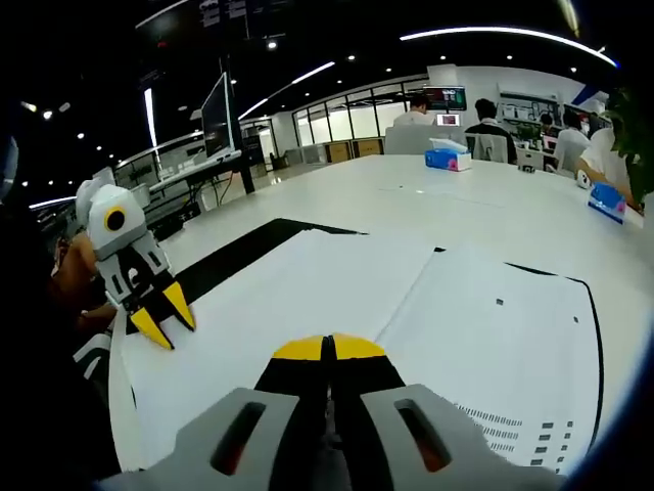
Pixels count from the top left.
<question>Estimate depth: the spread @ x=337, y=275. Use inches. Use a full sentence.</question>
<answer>From the lens, the spread @ x=337, y=275 is about 8.1 inches away.</answer>
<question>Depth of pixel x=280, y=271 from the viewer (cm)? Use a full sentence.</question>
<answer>Pixel x=280, y=271 sits 23.2 centimeters from the camera.</answer>
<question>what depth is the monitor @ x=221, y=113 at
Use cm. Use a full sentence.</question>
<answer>From the lens, the monitor @ x=221, y=113 is about 47.4 centimeters away.</answer>
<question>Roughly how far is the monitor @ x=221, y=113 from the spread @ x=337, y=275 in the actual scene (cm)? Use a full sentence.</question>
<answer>The vector from the monitor @ x=221, y=113 to the spread @ x=337, y=275 has a length of 57.2 centimeters.</answer>
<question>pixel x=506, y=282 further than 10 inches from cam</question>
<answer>no</answer>
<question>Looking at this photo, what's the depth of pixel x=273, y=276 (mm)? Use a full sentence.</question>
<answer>Pixel x=273, y=276 lies at roughly 225 millimeters from the camera.</answer>
